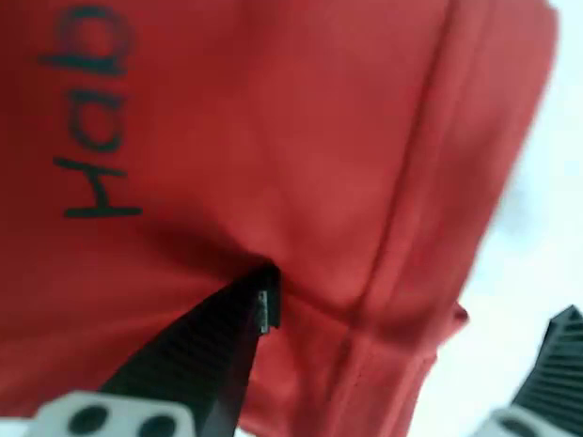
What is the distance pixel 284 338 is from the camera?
0.450ft

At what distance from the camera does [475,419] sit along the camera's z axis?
0.605 feet

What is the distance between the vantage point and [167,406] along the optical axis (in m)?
0.075

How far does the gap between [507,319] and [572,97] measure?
0.078m

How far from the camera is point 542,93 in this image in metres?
0.099

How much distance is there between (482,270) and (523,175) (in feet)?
0.112

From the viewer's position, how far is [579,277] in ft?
0.439

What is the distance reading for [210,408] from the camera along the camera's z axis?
0.260ft

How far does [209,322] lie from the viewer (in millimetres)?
102

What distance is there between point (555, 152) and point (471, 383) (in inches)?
4.00

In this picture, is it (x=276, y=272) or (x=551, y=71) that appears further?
(x=276, y=272)

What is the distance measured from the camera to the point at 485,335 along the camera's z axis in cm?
15.2

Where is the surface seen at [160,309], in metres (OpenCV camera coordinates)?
(-0.041, 0.028, 0.133)

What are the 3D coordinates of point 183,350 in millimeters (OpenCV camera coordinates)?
(-23, 28, 93)

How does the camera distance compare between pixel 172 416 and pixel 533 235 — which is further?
pixel 533 235

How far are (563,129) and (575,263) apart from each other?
48mm

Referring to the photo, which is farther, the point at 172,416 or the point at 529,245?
the point at 529,245

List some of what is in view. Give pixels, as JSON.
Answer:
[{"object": "red shirt", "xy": [275, 136]}]
